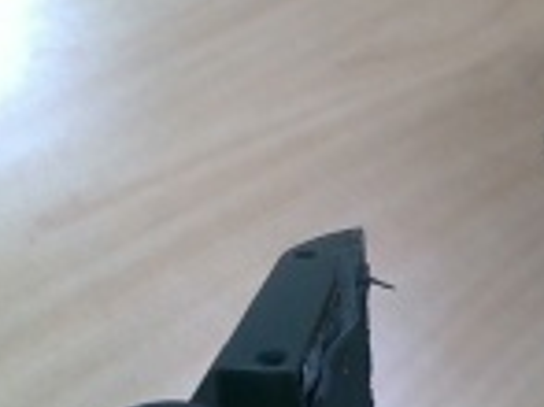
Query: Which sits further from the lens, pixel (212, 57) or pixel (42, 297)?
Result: pixel (212, 57)
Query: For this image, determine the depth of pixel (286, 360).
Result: about 78 mm
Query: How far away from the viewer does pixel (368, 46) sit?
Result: about 306 mm
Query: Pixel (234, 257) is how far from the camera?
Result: about 242 mm
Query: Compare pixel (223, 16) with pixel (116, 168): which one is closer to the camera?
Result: pixel (116, 168)
